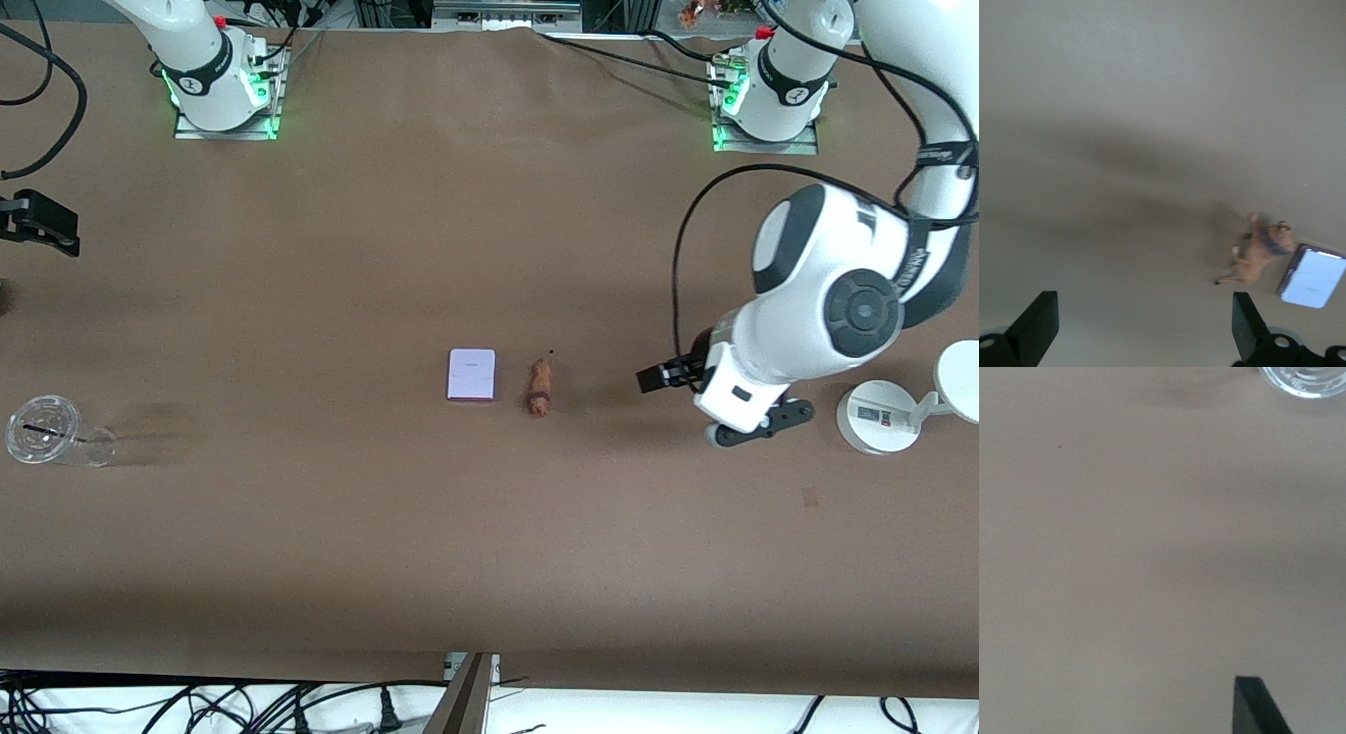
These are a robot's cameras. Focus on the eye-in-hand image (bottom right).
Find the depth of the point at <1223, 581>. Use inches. around 25.3 inches
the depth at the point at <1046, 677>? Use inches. around 26.1 inches
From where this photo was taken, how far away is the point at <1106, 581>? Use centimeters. around 62.6 centimeters
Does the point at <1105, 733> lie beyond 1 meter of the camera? no
